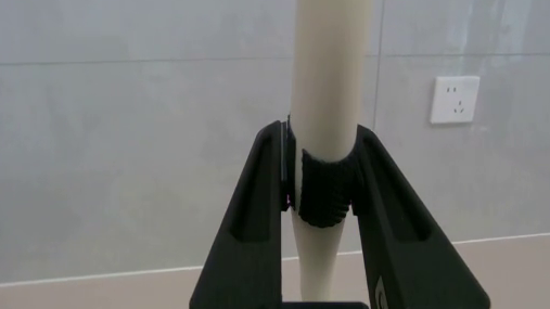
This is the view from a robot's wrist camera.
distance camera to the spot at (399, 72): 0.615 m
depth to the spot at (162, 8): 0.538 m
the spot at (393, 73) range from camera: 0.614 m
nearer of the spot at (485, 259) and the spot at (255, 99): the spot at (255, 99)
